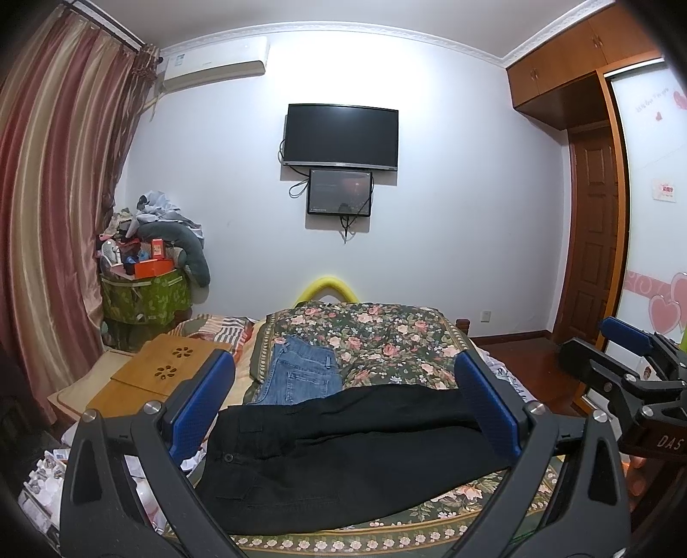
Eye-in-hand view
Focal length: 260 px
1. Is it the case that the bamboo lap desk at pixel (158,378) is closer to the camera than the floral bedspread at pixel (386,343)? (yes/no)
yes
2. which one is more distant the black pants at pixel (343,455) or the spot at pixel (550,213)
the spot at pixel (550,213)
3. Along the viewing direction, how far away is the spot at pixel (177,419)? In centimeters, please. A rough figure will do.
7 centimeters
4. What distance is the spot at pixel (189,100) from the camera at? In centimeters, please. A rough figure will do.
137 centimeters
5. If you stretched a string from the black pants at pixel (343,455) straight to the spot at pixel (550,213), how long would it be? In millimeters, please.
2467 millimeters
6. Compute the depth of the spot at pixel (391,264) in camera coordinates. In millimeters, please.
1760 millimeters
